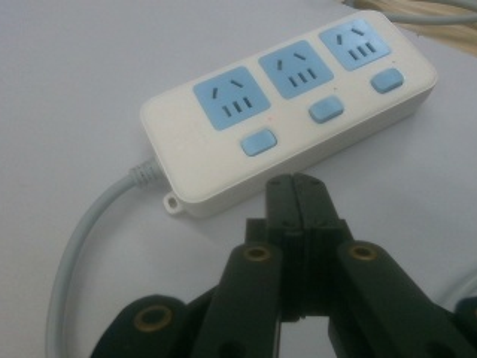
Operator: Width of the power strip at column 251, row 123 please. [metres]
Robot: My estimate is 0.07 m.
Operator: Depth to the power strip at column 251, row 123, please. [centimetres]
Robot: The camera is 17 cm from the power strip at column 251, row 123.
